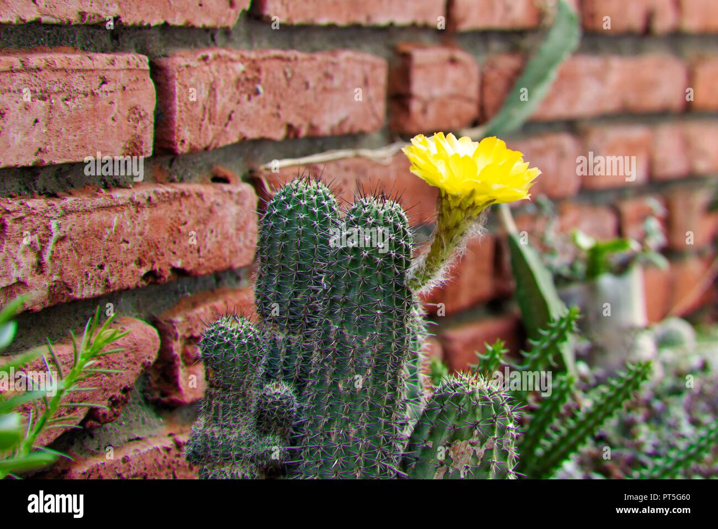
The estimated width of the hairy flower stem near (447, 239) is 2 centimetres.
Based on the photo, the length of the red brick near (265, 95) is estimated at 18 centimetres.
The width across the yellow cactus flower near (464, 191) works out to 8 centimetres.
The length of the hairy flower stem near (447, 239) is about 7 centimetres.
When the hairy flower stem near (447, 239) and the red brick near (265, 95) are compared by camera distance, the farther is the red brick.
